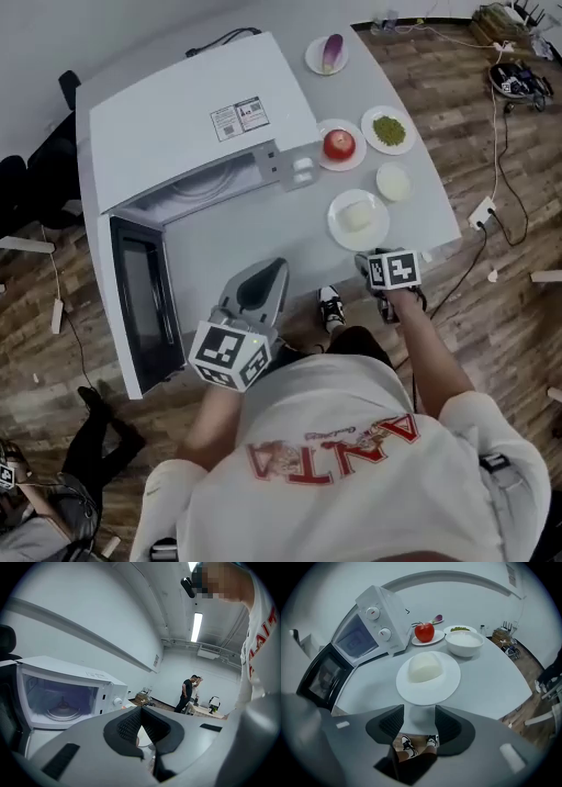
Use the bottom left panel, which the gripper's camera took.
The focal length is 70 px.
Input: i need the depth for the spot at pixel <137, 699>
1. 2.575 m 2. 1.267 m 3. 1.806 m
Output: 1.
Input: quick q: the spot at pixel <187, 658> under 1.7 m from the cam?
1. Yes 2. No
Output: 2.
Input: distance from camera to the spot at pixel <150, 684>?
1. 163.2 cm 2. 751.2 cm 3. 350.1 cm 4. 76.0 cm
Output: 3.
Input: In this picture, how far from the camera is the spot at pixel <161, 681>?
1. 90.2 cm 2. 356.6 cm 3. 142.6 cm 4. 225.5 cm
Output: 2.
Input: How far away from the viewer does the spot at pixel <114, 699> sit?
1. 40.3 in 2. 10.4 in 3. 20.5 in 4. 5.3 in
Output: 2.
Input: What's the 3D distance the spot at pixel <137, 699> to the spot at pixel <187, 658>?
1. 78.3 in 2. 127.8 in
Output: 2.
